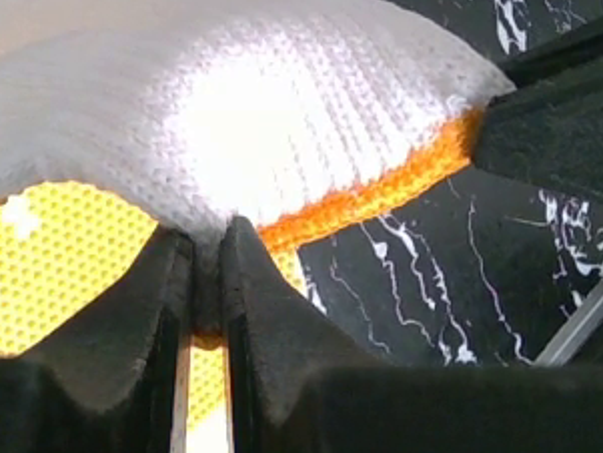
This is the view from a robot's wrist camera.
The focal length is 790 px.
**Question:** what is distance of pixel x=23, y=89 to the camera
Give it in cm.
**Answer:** 14.8 cm

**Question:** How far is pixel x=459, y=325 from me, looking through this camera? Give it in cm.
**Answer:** 37.0 cm

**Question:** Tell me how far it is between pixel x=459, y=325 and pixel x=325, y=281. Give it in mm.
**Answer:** 80 mm

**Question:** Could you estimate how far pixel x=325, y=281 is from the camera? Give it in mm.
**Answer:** 322 mm

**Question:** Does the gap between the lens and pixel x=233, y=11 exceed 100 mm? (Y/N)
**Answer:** Y

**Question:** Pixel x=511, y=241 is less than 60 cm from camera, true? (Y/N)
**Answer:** Y

